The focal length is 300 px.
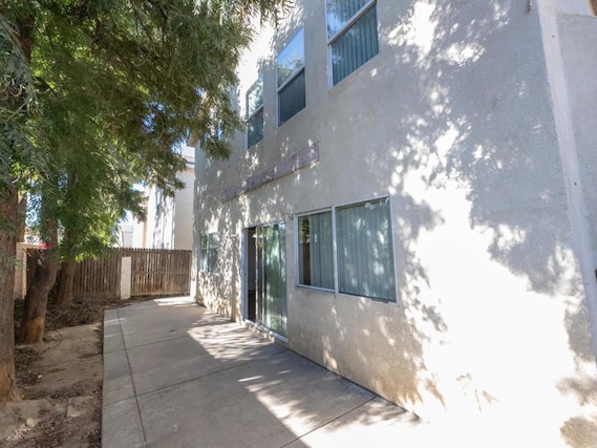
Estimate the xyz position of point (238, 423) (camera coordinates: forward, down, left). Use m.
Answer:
(3.19, 2.11, 0.63)

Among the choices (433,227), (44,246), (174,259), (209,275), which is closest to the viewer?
(433,227)

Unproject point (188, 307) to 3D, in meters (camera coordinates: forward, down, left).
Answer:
(9.74, 2.73, 3.58)

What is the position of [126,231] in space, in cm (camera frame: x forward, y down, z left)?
(2479, 63, 1432)

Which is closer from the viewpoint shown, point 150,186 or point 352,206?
point 352,206

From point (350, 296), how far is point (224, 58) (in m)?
3.91

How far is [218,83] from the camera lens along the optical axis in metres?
4.64

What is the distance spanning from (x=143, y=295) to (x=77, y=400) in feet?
29.9

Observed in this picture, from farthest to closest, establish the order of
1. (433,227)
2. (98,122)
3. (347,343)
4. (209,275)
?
(209,275) → (98,122) → (347,343) → (433,227)

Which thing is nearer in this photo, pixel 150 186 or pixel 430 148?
pixel 430 148

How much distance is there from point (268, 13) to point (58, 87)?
305 centimetres

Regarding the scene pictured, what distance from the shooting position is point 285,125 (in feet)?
19.2

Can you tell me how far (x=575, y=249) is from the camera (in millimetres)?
2301

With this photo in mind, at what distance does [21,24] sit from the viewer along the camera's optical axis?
3566 millimetres

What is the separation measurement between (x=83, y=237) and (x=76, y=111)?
112 inches

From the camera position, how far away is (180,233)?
14.7 m

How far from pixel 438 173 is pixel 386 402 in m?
2.66

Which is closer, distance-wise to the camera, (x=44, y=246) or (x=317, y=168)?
(x=317, y=168)

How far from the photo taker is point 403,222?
3.49 m

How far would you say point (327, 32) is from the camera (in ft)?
16.0

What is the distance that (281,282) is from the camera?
19.4 feet

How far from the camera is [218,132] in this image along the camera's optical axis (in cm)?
725

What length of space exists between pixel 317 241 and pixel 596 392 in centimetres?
343
